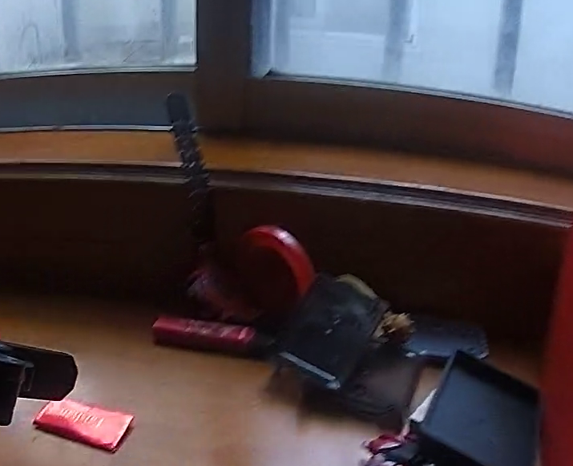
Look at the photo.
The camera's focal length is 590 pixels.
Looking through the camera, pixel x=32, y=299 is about 42.8 centimeters away.
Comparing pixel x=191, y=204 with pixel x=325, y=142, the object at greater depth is pixel x=325, y=142.
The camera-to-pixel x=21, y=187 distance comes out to 43.0 centimeters.
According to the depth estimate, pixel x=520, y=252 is 38.7 centimeters from the camera.
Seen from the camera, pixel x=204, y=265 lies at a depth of 40.6 centimeters.
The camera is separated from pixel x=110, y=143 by 47.2 centimeters.
